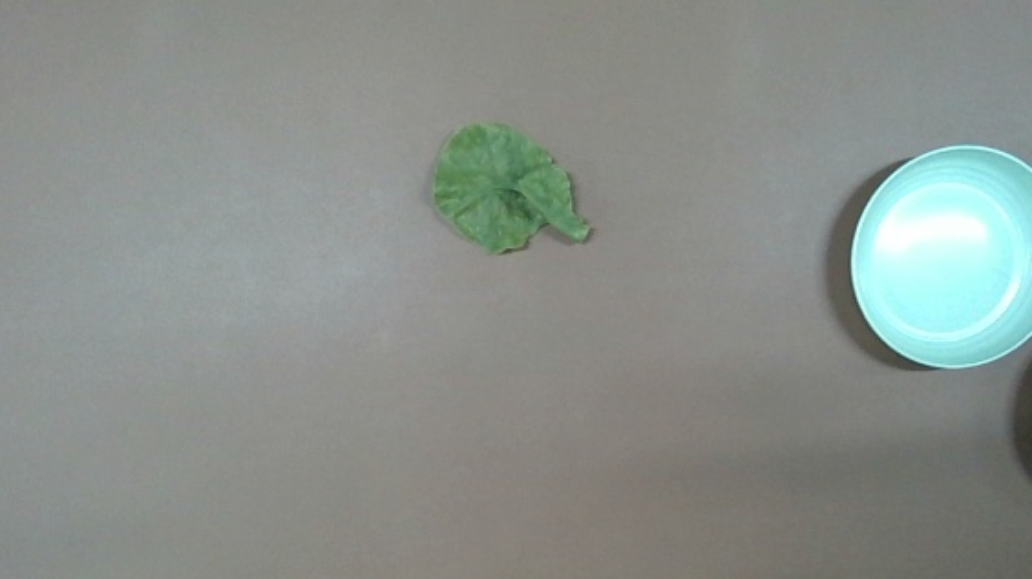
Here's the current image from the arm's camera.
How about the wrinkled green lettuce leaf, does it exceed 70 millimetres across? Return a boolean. true
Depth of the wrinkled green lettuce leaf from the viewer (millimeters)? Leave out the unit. 635
